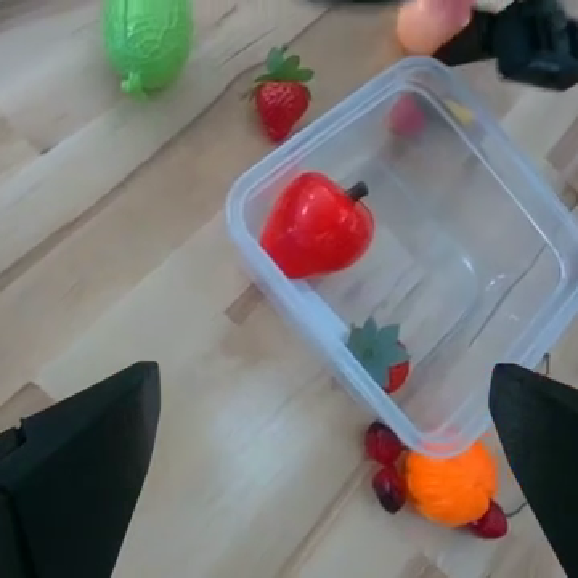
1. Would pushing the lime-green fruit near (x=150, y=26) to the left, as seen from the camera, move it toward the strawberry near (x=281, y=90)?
no
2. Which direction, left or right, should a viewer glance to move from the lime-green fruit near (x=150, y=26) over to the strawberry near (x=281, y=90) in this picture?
right
